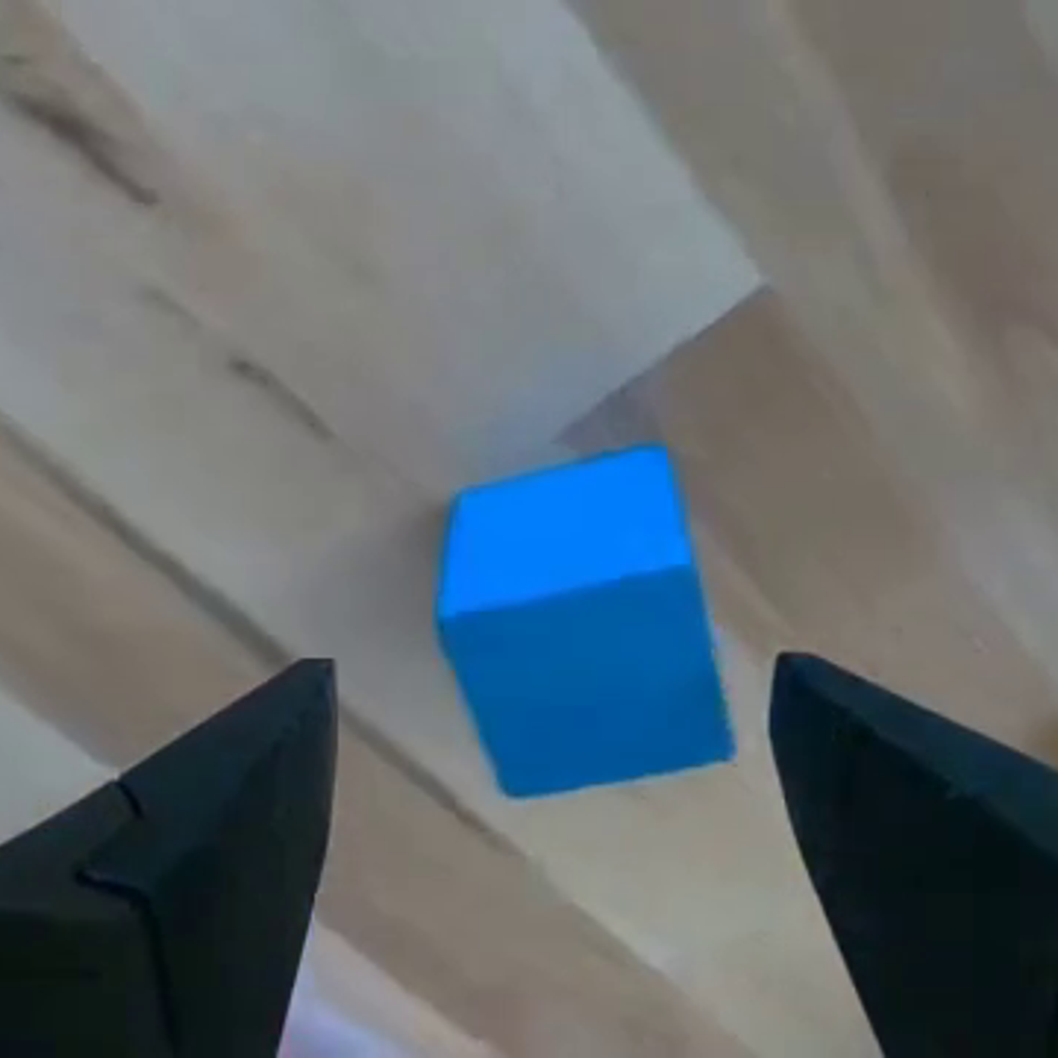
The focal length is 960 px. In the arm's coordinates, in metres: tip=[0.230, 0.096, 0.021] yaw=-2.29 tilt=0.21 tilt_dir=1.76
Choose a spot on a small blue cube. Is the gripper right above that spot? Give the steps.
Small blue cube: at (568, 603)
Spot straight below the gripper: (565, 687)
Offset right in the image ≈ 0.000 m
Offset up in the image ≈ 0.011 m
Image right, in the arm's axes = (cos(yaw), sin(yaw)) = (cos(-2.29), sin(-2.29)) = (-0.659, -0.752)
Image up, in the arm's axes = (-sin(yaw), cos(yaw)) = (0.752, -0.659)
Move = offset right × image right + offset up × image up = 0.000 × (-0.659, -0.752) + 0.011 × (0.752, -0.659) = (0.008, -0.007) m
Target = tip + move = (0.230, 0.096) + (0.008, -0.007) = (0.238, 0.089) m
Distance to move = √(0.008² + (-0.007)²) = 0.011 m
Lined up (within 0.02 m)? 0.011 < 0.02, so yes
